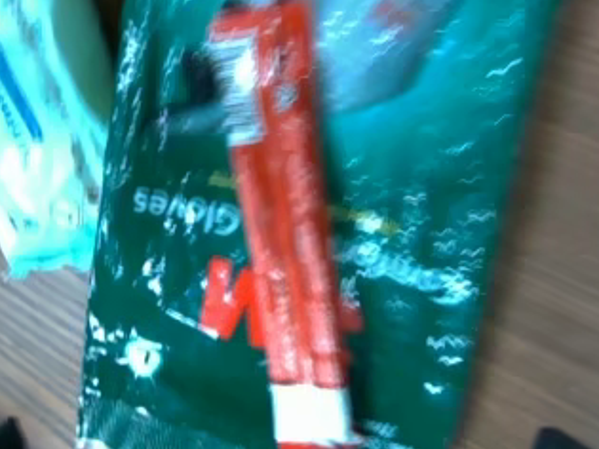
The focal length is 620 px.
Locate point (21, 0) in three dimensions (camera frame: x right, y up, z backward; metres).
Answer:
(-0.094, 0.076, -0.206)

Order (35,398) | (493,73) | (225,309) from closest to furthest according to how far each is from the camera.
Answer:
(493,73), (225,309), (35,398)

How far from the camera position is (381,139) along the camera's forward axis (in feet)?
0.596

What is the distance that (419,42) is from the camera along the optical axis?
16.9cm

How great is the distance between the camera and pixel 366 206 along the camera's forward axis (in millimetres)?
190

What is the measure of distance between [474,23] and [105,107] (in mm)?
126

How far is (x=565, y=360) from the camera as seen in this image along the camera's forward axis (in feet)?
0.635

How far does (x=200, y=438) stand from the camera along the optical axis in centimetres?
23.4

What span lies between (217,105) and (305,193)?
0.040m

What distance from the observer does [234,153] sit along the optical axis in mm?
197

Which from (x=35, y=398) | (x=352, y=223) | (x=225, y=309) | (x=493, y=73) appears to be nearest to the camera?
(x=493, y=73)

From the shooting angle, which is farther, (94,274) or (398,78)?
(94,274)

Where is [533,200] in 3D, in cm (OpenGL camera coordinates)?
(6.9, 0.7, -18.6)

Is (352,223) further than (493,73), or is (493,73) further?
(352,223)

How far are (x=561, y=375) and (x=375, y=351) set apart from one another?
5.8 cm

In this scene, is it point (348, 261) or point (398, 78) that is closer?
point (398, 78)

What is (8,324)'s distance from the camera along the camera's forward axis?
30.2 centimetres

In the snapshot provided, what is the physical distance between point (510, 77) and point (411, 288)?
2.68 inches

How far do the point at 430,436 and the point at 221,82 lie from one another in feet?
0.442

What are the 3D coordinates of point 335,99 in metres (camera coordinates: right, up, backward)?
(0.011, 0.037, -0.183)

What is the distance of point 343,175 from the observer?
0.189 metres

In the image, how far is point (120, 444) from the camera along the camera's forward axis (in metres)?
0.240

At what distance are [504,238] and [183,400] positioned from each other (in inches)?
5.13
